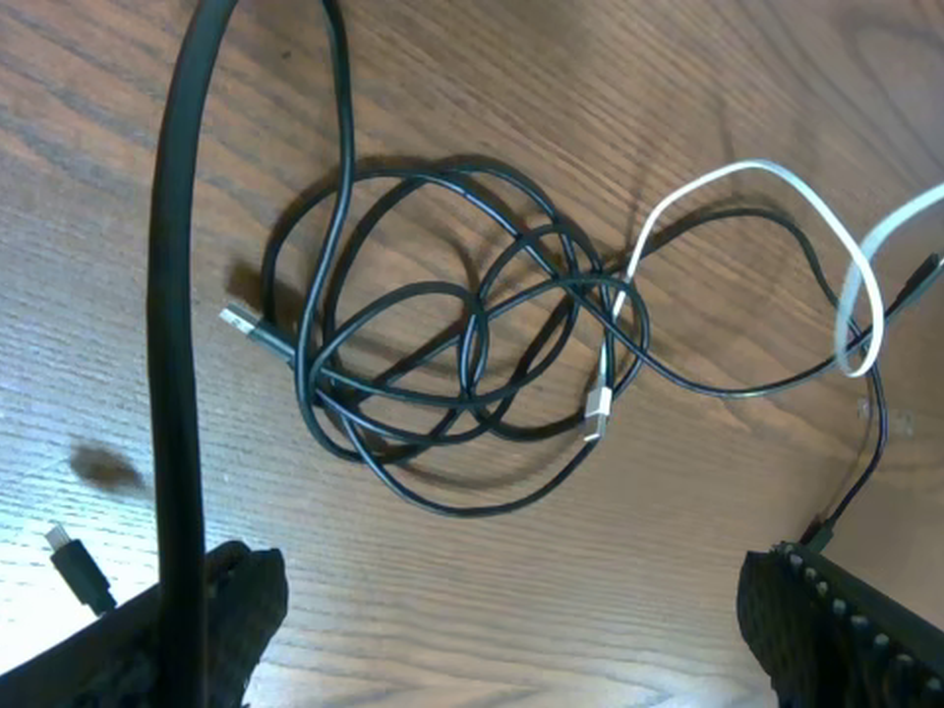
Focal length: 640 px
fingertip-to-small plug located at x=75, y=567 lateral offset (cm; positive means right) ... -16
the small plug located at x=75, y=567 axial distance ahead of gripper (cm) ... 11
